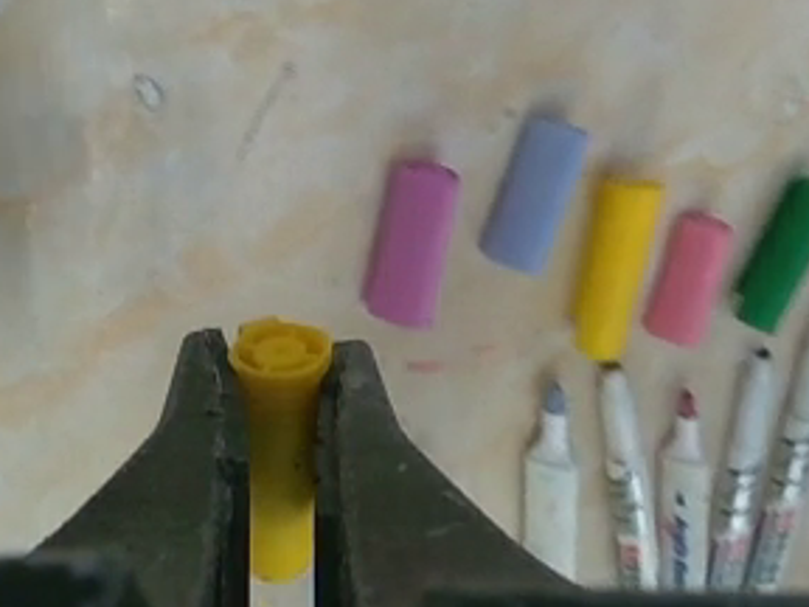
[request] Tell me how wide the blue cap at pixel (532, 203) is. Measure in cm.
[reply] 1.4 centimeters.
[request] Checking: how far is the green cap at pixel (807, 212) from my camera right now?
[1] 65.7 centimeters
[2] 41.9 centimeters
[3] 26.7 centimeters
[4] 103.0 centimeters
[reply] 3
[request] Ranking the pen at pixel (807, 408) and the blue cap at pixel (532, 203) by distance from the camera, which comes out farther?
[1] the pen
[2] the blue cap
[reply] 1
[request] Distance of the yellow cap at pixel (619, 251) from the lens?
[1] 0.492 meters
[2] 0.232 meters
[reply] 2
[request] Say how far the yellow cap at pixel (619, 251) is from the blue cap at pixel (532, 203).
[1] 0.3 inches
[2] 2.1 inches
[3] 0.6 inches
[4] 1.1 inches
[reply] 4
